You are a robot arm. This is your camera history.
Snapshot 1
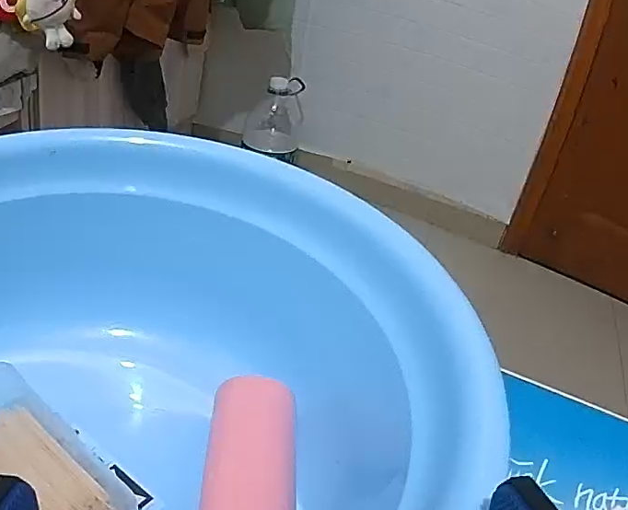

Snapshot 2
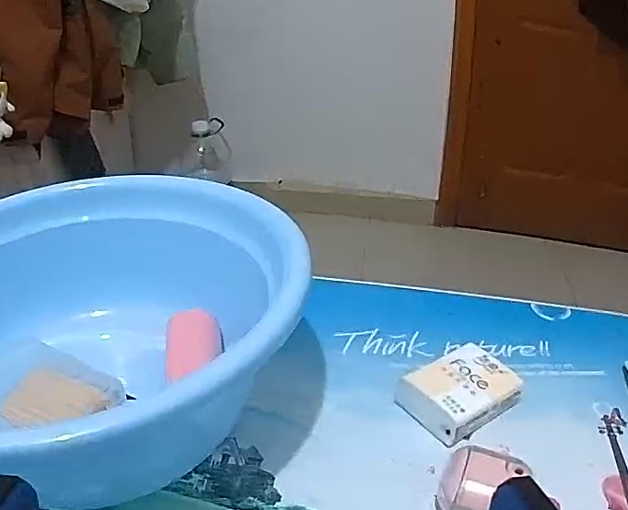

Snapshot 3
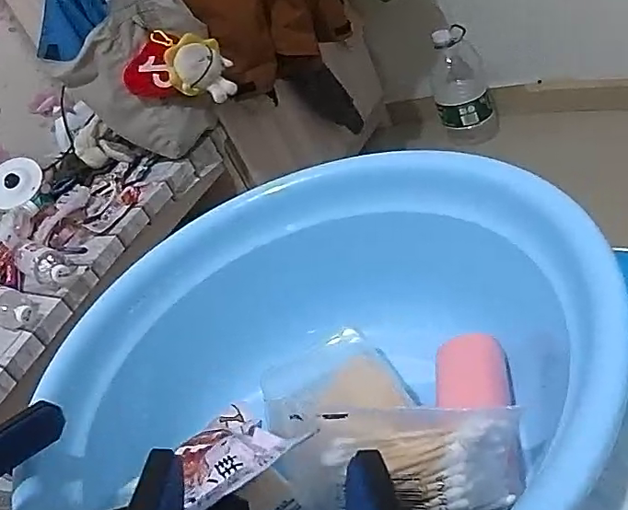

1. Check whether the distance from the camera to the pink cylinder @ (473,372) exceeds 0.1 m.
Yes
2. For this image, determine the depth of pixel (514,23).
About 1.38 m
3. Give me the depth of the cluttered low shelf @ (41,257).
About 0.85 m
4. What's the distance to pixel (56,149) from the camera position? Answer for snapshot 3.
About 1.25 m
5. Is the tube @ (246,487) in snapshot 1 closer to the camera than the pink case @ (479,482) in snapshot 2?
Yes
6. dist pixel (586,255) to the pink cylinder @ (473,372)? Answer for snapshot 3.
About 0.08 m
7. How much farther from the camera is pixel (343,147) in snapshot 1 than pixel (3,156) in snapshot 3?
0.47 m
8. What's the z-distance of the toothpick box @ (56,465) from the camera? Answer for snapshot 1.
About 0.18 m
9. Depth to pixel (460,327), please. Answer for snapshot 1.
About 0.17 m
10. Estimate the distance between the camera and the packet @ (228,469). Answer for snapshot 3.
About 0.15 m
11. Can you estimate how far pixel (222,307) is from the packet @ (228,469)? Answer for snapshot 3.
About 0.16 m
